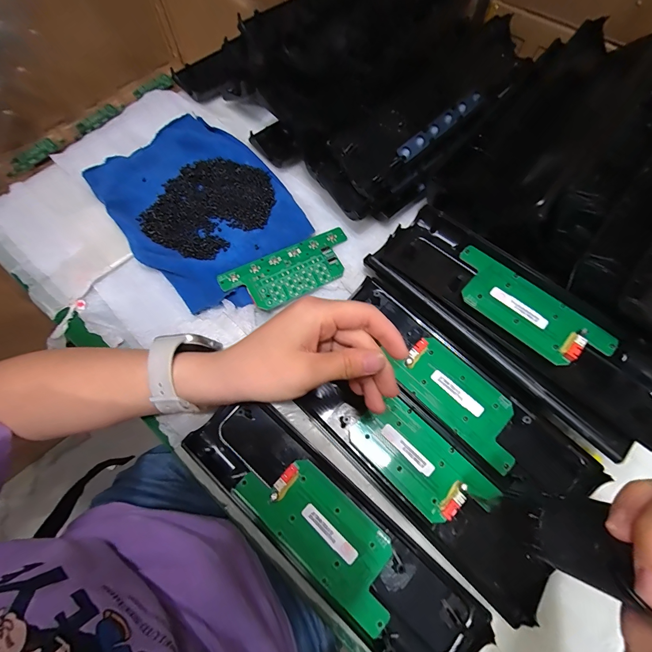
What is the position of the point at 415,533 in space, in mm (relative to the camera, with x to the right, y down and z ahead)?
(68, 158, 257)

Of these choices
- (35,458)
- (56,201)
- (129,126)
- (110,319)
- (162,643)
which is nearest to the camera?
(162,643)

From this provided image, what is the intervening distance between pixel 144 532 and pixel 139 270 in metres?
0.27

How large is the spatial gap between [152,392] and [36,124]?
86.4 cm

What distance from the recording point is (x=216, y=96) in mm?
432

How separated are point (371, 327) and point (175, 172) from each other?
303mm

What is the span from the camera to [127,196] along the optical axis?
36.3 centimetres

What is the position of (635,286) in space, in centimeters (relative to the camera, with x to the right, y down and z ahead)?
(22.2, -2.8, 24.3)

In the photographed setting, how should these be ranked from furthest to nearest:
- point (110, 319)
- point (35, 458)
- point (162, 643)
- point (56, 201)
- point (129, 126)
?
point (35, 458) → point (129, 126) → point (56, 201) → point (110, 319) → point (162, 643)

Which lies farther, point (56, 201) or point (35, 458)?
point (35, 458)

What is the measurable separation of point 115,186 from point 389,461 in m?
0.39

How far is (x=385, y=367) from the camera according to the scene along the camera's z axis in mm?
236

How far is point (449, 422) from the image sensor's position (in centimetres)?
28.1

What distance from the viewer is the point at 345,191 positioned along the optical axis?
338mm

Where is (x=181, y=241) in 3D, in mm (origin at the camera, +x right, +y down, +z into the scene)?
(-149, -87, 349)

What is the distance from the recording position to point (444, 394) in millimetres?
289

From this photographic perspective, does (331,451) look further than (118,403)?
Yes

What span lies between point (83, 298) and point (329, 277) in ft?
0.79

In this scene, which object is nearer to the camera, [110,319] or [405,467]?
[405,467]

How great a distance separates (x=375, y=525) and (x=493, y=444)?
0.11 metres

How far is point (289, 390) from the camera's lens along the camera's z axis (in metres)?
0.22

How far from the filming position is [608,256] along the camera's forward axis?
0.838 ft

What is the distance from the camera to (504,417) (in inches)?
11.06
